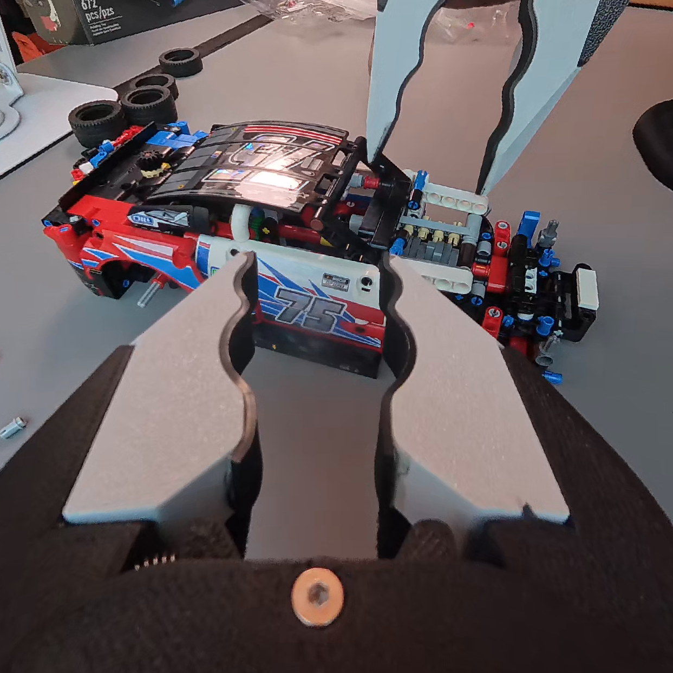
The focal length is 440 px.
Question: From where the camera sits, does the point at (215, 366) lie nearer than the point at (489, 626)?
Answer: no

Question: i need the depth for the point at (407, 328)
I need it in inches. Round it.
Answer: roughly 4 inches

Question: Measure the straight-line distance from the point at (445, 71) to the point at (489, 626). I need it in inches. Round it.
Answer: roughly 19 inches

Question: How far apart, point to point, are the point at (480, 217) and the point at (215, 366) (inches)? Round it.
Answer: roughly 7 inches

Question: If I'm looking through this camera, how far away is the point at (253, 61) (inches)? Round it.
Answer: roughly 17 inches

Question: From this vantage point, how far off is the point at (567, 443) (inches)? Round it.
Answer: roughly 3 inches

